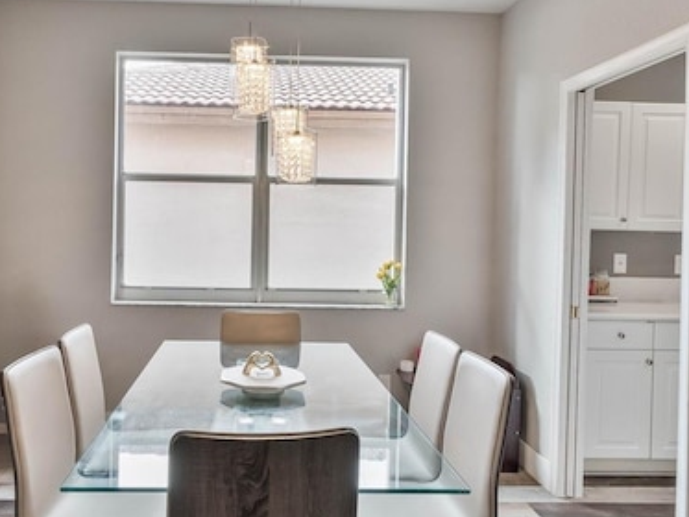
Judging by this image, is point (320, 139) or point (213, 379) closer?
point (213, 379)

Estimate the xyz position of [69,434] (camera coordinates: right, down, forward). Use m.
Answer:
(-0.95, 0.60, 2.17)

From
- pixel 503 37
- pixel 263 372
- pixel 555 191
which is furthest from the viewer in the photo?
pixel 503 37

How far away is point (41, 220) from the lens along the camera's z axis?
12.4ft

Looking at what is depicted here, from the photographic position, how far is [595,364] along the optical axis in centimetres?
351

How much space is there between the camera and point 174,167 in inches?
155

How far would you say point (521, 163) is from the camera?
3.76m

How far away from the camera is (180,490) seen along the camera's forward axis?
130 centimetres

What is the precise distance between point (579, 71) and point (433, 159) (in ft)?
3.79

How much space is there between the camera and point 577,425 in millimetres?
3370

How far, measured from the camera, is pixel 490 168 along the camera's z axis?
4156mm

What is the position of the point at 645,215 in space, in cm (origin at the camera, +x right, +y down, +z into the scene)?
(169, -26, 381)

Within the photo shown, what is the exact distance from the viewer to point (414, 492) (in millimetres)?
1620

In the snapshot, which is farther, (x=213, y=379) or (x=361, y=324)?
(x=361, y=324)

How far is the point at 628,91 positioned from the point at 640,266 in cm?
106

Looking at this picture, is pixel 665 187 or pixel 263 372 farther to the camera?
pixel 665 187

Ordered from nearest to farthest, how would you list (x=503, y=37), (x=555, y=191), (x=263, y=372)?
(x=263, y=372)
(x=555, y=191)
(x=503, y=37)

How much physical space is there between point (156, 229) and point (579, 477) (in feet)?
8.89

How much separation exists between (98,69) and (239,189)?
1.14 metres

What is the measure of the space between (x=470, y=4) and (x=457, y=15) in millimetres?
176

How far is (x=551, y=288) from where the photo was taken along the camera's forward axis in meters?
3.40

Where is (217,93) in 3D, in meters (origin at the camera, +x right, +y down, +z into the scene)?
(-0.82, -1.06, 3.96)

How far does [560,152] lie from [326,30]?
5.31 feet
